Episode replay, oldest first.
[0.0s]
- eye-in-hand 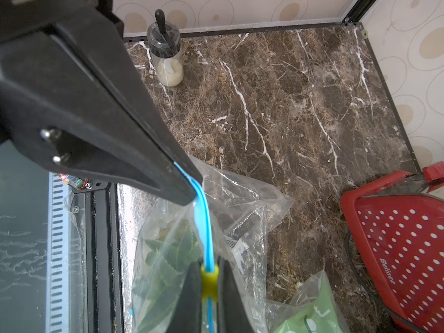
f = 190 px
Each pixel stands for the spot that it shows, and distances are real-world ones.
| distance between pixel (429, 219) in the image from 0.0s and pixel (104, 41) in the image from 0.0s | 420 mm |
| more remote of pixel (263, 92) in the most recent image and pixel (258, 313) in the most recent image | Pixel (263, 92) in the most recent image |
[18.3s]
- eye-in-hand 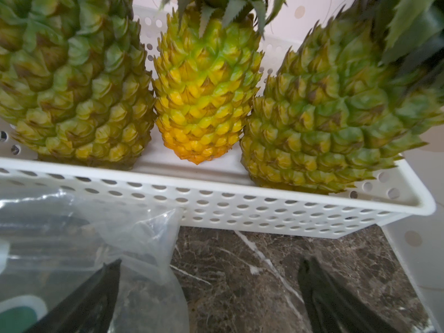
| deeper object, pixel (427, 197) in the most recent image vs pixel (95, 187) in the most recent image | Pixel (427, 197) in the most recent image |
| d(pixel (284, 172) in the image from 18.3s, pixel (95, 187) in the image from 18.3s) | 141 mm |
